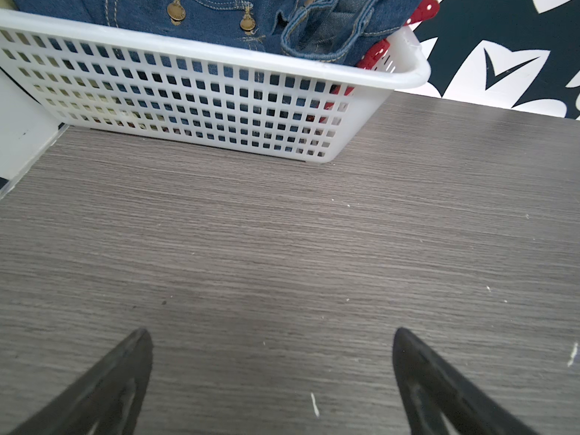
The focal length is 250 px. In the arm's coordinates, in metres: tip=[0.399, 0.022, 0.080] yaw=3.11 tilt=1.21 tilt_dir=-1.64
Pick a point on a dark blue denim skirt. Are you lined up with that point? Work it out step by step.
Dark blue denim skirt: at (211, 4)
Where the gripper would land if it went straight down: (252, 381)
Error right in the image ≈ -0.061 m
Error up in the image ≈ 0.298 m
Image right, in the arm's axes = (cos(yaw), sin(yaw)) = (cos(3.11), sin(3.11)) = (-1.000, 0.032)
Image up, in the arm's axes = (-sin(yaw), cos(yaw)) = (-0.032, -1.000)
Move = error right × image right + error up × image up = -0.061 × (-1.000, 0.032) + 0.298 × (-0.032, -1.000) = (0.051, -0.300) m
Goal = tip + move = (0.399, 0.022) + (0.051, -0.300) = (0.450, -0.278) m
Distance to move = √(0.051² + (-0.300)²) = 0.304 m
Lined up (within 0.02 m)? 0.304 ≥ 0.02, so no
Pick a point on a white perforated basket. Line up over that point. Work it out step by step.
White perforated basket: at (173, 97)
Where the gripper would land if it went straight down: (252, 381)
Error right in the image ≈ -0.075 m
Error up in the image ≈ 0.171 m
Image right, in the arm's axes = (cos(yaw), sin(yaw)) = (cos(3.11), sin(3.11)) = (-1.000, 0.032)
Image up, in the arm's axes = (-sin(yaw), cos(yaw)) = (-0.032, -1.000)
Move = error right × image right + error up × image up = -0.075 × (-1.000, 0.032) + 0.171 × (-0.032, -1.000) = (0.070, -0.173) m
Goal = tip + move = (0.399, 0.022) + (0.070, -0.173) = (0.469, -0.151) m
Distance to move = √(0.070² + (-0.173)²) = 0.187 m
Lined up already (within 0.02 m)? 0.187 ≥ 0.02, so no
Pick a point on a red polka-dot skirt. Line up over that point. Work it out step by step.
Red polka-dot skirt: at (375, 56)
Where the gripper would land if it went straight down: (252, 381)
Error right in the image ≈ 0.096 m
Error up in the image ≈ 0.215 m
Image right, in the arm's axes = (cos(yaw), sin(yaw)) = (cos(3.11), sin(3.11)) = (-1.000, 0.032)
Image up, in the arm's axes = (-sin(yaw), cos(yaw)) = (-0.032, -1.000)
Move = error right × image right + error up × image up = 0.096 × (-1.000, 0.032) + 0.215 × (-0.032, -1.000) = (-0.103, -0.212) m
Goal = tip + move = (0.399, 0.022) + (-0.103, -0.212) = (0.296, -0.190) m
Distance to move = √((-0.103)² + (-0.212)²) = 0.236 m
Lined up already (within 0.02 m)? 0.236 ≥ 0.02, so no
